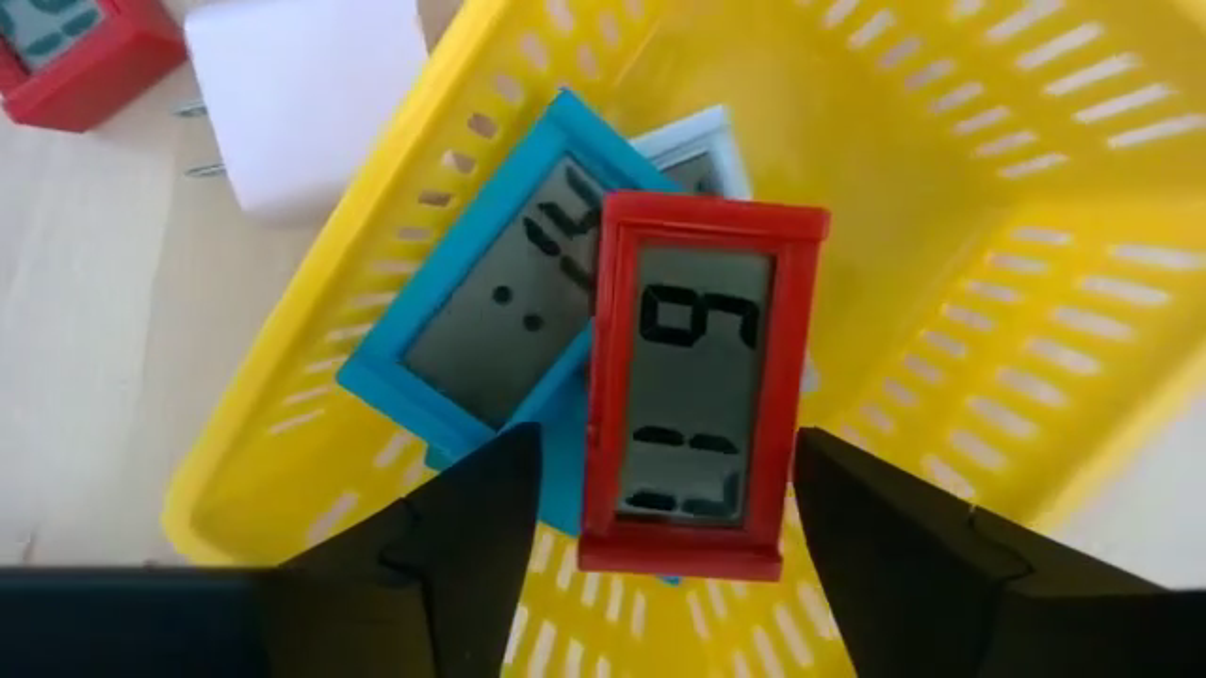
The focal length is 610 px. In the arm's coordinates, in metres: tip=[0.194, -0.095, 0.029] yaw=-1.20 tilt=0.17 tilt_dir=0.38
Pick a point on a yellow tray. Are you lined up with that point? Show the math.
Yellow tray: pixel (980, 247)
Where the gripper would land: (665, 451)
Error right in the image ~ 0.073 m
Error up in the image ~ 0.035 m
Image right, in the arm's axes = (cos(yaw), sin(yaw)) = (cos(-1.20), sin(-1.20)) = (0.362, -0.932)
Image up, in the arm's axes = (-sin(yaw), cos(yaw)) = (0.932, 0.362)
Move = error right * image right + error up * image up = 0.073 * (0.362, -0.932) + 0.035 * (0.932, 0.362) = (0.059, -0.055) m
Goal = tip + move = (0.194, -0.095) + (0.059, -0.055) = (0.253, -0.150) m
Distance to move = sqrt(0.059**2 + (-0.055)**2) = 0.081 m
Lined up (within 0.02 m)? 0.081 >= 0.02, so no
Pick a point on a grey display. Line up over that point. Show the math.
Grey display: pixel (696, 385)
Where the gripper would land: (665, 451)
Error right in the image ~ 0.005 m
Error up in the image ~ 0.014 m
Image right, in the arm's axes = (cos(yaw), sin(yaw)) = (cos(-1.20), sin(-1.20)) = (0.362, -0.932)
Image up, in the arm's axes = (-sin(yaw), cos(yaw)) = (0.932, 0.362)
Move = error right * image right + error up * image up = 0.005 * (0.362, -0.932) + 0.014 * (0.932, 0.362) = (0.015, 0.000) m
Goal = tip + move = (0.194, -0.095) + (0.015, 0.000) = (0.209, -0.095) m
Distance to move = sqrt(0.015**2 + 0.000**2) = 0.015 m
Lined up to begin with (within 0.02 m)? 0.015 < 0.02, so yes
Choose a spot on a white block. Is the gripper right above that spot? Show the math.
White block: pixel (304, 102)
Where the gripper would land: (665, 451)
Error right in the image ~ -0.065 m
Error up in the image ~ 0.062 m
Image right, in the arm's axes = (cos(yaw), sin(yaw)) = (cos(-1.20), sin(-1.20)) = (0.362, -0.932)
Image up, in the arm's axes = (-sin(yaw), cos(yaw)) = (0.932, 0.362)
Move = error right * image right + error up * image up = -0.065 * (0.362, -0.932) + 0.062 * (0.932, 0.362) = (0.034, 0.083) m
Goal = tip + move = (0.194, -0.095) + (0.034, 0.083) = (0.228, -0.012) m
Distance to move = sqrt(0.034**2 + 0.083**2) = 0.090 m
Lined up (within 0.02 m)? 0.090 >= 0.02, so no
